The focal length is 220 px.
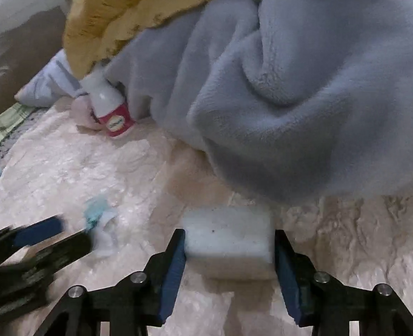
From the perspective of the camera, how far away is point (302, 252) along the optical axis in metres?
0.120

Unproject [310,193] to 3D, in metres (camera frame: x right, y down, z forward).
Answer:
(0.046, 0.011, 0.090)

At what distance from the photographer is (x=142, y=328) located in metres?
0.054

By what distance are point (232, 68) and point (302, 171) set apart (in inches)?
2.05

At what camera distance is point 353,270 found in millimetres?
95

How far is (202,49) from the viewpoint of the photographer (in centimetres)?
13.3

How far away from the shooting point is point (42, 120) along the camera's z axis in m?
0.553

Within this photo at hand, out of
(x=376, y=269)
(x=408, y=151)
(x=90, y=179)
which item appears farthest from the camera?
(x=90, y=179)

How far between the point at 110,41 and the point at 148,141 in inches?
5.76

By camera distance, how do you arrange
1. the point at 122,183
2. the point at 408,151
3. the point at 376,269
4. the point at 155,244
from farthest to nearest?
the point at 122,183 > the point at 155,244 > the point at 376,269 > the point at 408,151

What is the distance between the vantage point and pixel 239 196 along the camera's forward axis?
0.166 metres

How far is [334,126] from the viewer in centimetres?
6.4

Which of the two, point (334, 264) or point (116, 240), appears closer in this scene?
point (334, 264)

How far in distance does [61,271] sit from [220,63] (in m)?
0.237

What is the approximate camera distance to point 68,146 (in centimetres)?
35.7

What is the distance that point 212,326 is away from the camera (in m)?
0.108

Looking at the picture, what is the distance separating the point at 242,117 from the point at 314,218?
88mm

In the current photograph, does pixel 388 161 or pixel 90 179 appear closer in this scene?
pixel 388 161

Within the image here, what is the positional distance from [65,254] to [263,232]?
0.149 meters

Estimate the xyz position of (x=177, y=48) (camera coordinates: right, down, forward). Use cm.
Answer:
(-2.5, -9.5, 15.6)

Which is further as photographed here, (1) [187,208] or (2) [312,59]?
(1) [187,208]

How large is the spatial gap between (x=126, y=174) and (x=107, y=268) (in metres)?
0.102

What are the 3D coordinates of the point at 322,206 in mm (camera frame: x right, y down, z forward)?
(77, 25, 130)
